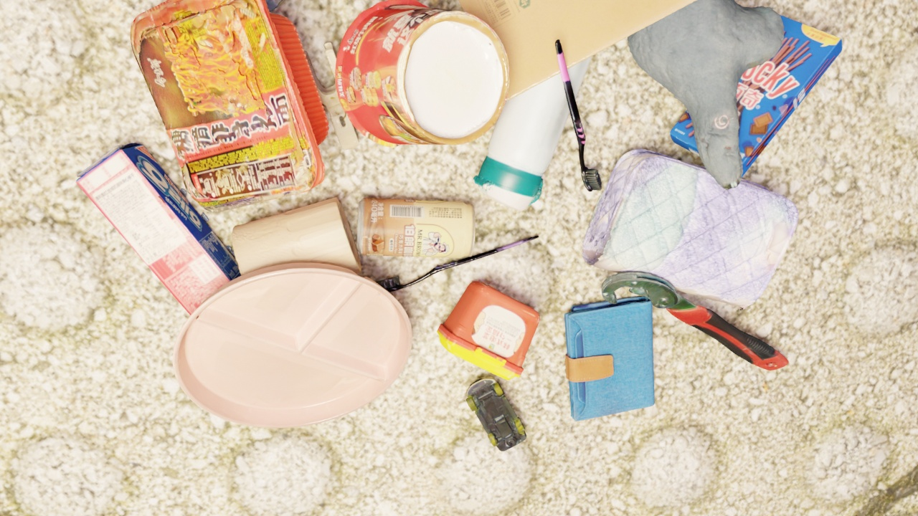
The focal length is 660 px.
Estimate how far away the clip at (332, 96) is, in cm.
64.4
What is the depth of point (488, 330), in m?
0.656
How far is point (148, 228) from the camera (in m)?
0.619
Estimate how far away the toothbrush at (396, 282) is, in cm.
70.7
